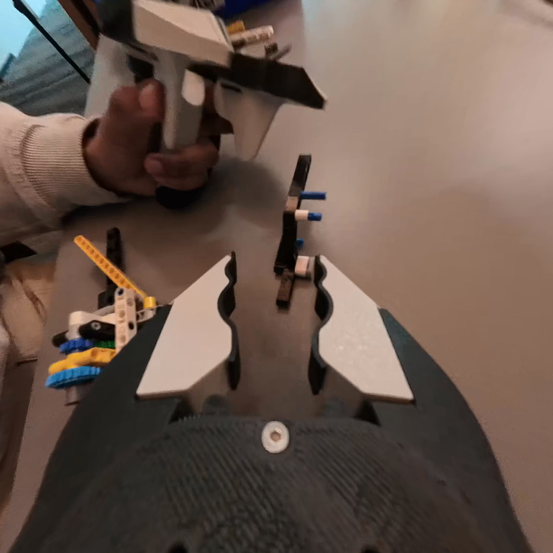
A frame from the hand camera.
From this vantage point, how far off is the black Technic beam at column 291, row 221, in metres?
0.152 metres
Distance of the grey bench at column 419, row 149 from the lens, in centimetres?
18.8 centimetres
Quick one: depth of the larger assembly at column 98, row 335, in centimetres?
13.2 centimetres
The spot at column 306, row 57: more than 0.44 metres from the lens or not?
no
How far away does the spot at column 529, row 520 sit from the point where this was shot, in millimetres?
102 millimetres
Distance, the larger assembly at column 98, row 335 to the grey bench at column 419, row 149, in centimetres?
26.2 centimetres
